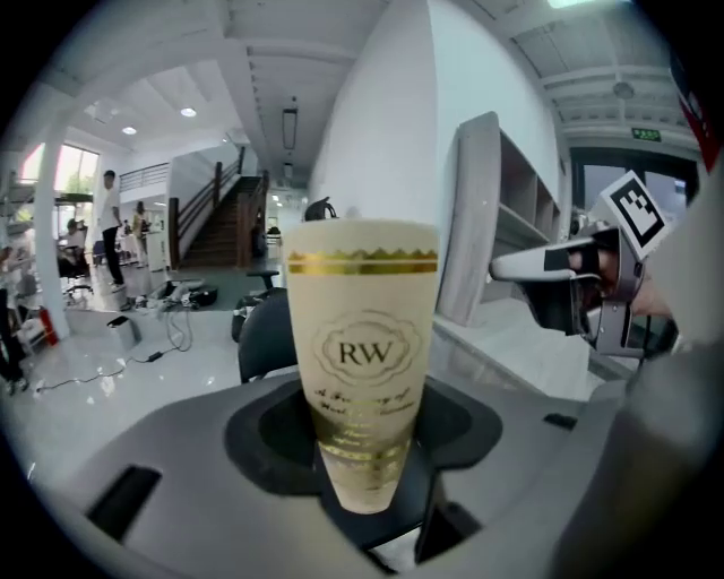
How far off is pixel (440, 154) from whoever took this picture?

37.0 cm

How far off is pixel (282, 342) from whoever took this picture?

33.0 cm

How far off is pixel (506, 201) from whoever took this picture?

49.6 cm

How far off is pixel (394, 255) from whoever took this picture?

4.6 cm

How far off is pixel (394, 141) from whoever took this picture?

53.6 cm

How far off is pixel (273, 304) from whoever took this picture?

34.2 cm

